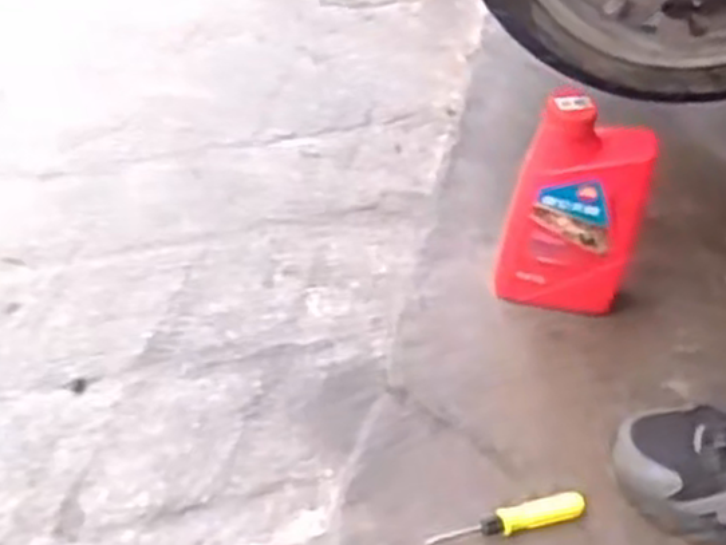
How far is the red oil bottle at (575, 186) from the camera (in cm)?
94.2
